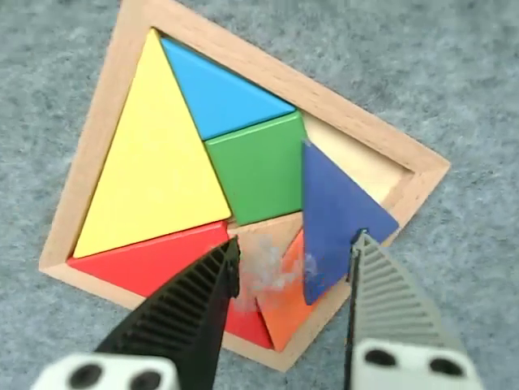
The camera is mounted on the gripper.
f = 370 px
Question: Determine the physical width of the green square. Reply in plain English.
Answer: Approximately 3.0 cm.

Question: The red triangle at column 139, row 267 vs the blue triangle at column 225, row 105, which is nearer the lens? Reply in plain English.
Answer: It looks like the blue triangle is nearer.

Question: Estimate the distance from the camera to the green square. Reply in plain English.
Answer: I'd say 13.1 cm.

